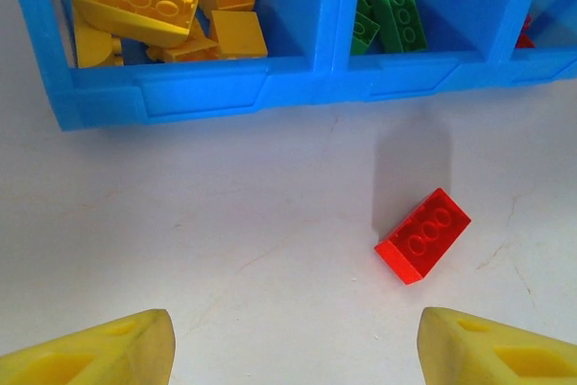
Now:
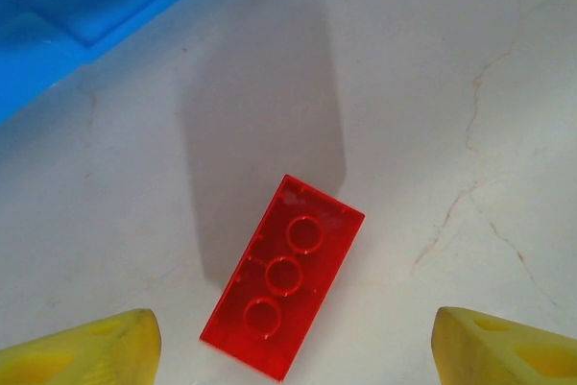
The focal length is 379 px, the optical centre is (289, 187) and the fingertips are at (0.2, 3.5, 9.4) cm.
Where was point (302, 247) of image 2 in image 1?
[440, 222]
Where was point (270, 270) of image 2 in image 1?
[424, 225]
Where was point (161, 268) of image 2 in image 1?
[350, 211]
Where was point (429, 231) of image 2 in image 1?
[485, 256]
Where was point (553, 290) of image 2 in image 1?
[544, 315]
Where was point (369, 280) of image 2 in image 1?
[454, 266]
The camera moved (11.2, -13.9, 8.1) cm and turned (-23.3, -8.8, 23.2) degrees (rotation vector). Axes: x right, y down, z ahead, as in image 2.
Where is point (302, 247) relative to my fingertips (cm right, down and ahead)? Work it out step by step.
Same point in image 1: (440, 222)
Lens distortion: small
With the camera's turn undone = (440, 222) rotated by (23.3, 8.8, -23.2) degrees = (496, -25)
Shift in y = -25 - 247 = -272 px
Pixels from centre = -25 - 187 = -212 px
Depth = (focal length · move down - pixels from centre · move ahead) / shift = (379 · (-13.9) - (-212) · 8.1) / (-272) = (-5268.1 - (-1717.2)) / (-272) = -3550.9 / (-272) = 13.1 cm
Right of the camera = (x - centre x) · depth / focal length = (302 - 289) · 13.1 / 379 = 0.4 cm
Down from the camera = (y - centre y) · depth / focal length = (247 - 187) · 13.1 / 379 = 2.1 cm
Offset = (right, down, depth) - fingertips = (0.4, 2.1, 13.1) - (0.2, 3.5, 9.4) = (0.2, -1.4, 3.7) cm
Between the fingers? no
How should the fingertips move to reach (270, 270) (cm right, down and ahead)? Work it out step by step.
Same point in image 1: (424, 225)
Lens distortion: small
With the camera's turn undone = (424, 225) rotated by (23.3, 8.8, -23.2) degrees = (478, -12)
Shift in y = -12 - 270 = -282 px
Pixels from centre = -12 - 187 = -199 px
Depth = (focal length · move down - pixels from centre · move ahead) / shift = (379 · (-13.9) - (-199) · 8.1) / (-282) = (-5268.1 - (-1611.9)) / (-282) = -3656.2 / (-282) = 13.0 cm
Right of the camera = (x - centre x) · depth / focal length = (270 - 289) · 13.0 / 379 = -0.7 cm
Down from the camera = (y - centre y) · depth / focal length = (270 - 187) · 13.0 / 379 = 2.8 cm
Offset = (right, down, depth) - fingertips = (-0.7, 2.8, 13.0) - (0.2, 3.5, 9.4) = (-0.9, -0.7, 3.6) cm
Between the fingers? no
